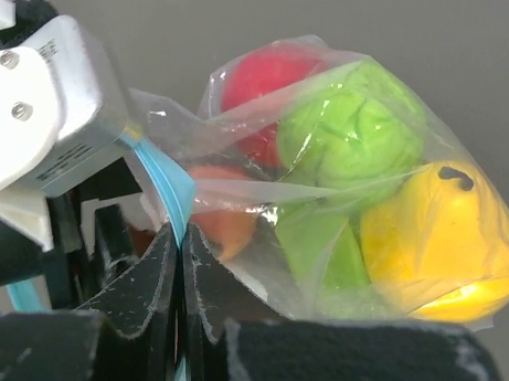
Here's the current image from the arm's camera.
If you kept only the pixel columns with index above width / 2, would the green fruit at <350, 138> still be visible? yes
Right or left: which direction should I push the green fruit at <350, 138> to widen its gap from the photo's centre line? right
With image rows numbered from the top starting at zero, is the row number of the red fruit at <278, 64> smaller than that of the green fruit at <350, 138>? yes
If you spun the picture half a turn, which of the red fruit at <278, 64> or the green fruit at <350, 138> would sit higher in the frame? the green fruit
